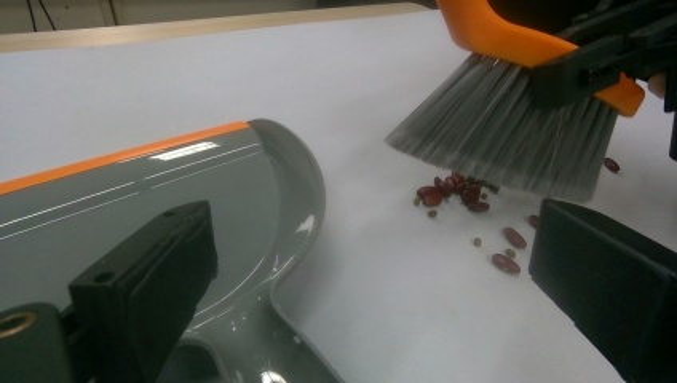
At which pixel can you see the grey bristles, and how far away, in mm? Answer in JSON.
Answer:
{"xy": [511, 139], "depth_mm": 181}

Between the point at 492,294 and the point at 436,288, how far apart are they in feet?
0.10

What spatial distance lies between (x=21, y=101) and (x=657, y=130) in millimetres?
592

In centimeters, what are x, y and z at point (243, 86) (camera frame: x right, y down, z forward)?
(-8.3, -9.2, 30.3)

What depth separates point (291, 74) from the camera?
334 mm

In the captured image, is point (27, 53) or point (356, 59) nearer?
point (27, 53)

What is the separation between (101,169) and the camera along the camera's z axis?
19.8 cm

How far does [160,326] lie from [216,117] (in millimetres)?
224

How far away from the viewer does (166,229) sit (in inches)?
2.72

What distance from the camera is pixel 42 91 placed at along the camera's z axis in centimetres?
25.1

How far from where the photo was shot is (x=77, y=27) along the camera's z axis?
113.9 cm

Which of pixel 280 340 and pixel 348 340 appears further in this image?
pixel 348 340

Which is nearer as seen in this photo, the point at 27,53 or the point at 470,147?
the point at 470,147

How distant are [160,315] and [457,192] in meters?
0.21

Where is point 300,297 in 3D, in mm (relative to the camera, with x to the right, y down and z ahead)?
(-18, 51, 167)

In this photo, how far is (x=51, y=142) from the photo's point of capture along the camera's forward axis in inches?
8.44

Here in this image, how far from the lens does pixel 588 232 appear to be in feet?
0.25

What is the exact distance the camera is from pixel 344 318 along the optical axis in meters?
0.16
